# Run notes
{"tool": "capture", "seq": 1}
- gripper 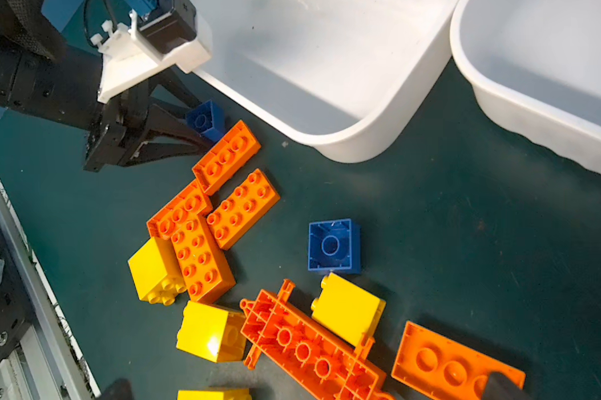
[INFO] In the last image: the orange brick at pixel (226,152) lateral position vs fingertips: Left by 6 cm
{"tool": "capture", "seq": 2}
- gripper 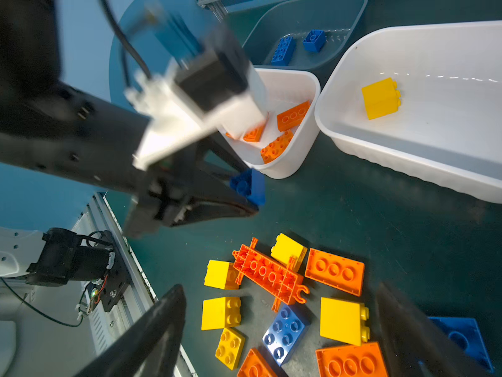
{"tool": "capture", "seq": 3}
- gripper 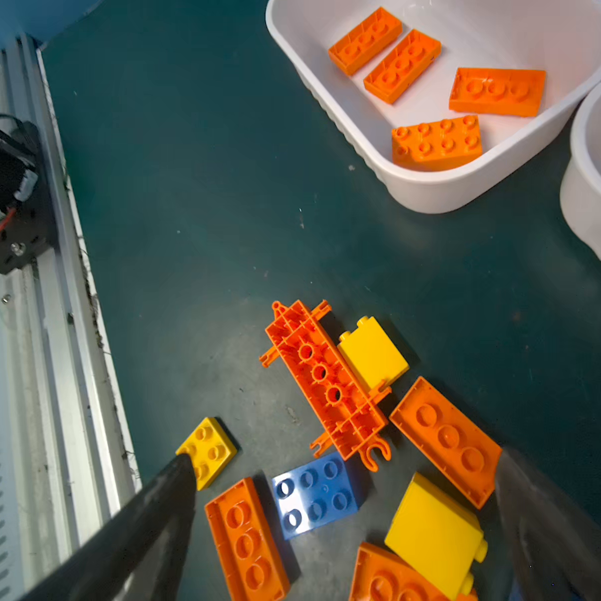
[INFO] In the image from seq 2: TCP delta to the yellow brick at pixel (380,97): Right by 14 cm, up by 4 cm and forward by 23 cm
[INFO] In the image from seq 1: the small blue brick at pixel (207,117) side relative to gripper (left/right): Left
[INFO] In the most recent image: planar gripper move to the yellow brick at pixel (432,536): Right by 5 cm and down by 10 cm
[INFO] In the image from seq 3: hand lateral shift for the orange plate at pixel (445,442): Right by 6 cm
